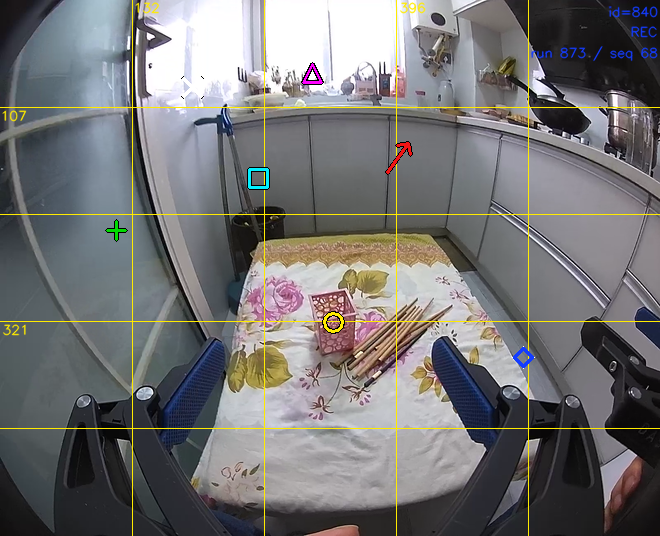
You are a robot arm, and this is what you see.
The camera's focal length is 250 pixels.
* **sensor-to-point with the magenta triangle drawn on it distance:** 140.8 centimetres.
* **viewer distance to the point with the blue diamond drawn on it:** 72.5 centimetres.
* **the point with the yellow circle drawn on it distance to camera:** 43.1 centimetres.
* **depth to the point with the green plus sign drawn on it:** 28.0 centimetres.
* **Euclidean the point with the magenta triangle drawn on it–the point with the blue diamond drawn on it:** 205.3 centimetres.
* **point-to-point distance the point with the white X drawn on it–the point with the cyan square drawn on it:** 63.2 centimetres.
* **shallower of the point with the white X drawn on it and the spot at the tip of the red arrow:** The point with the white X drawn on it.
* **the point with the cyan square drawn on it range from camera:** 121.6 centimetres.
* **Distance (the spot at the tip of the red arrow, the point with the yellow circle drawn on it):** 111.6 centimetres.
